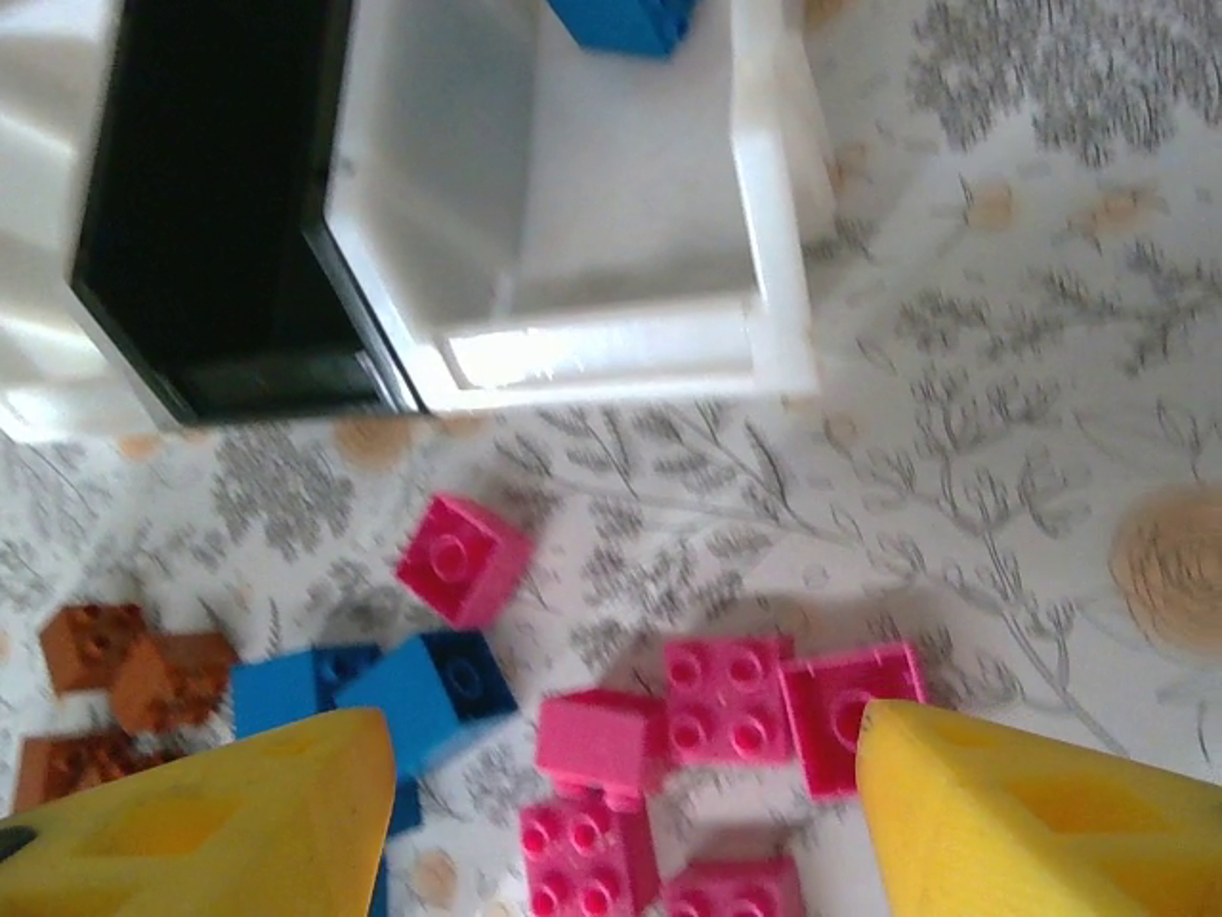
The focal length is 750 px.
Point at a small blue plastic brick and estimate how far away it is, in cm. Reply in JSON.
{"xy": [440, 688], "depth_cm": 21.5}
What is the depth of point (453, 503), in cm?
23.3
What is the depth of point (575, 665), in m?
0.23
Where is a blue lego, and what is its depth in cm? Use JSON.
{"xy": [287, 688], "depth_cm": 23.9}
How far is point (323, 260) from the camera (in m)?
0.21
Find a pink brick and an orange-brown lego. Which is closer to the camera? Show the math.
Pink brick: at (464, 562), depth: about 23.0 cm
Orange-brown lego: at (86, 639), depth: about 29.5 cm
Compare the depths: 23.0 < 29.5
Closer: pink brick
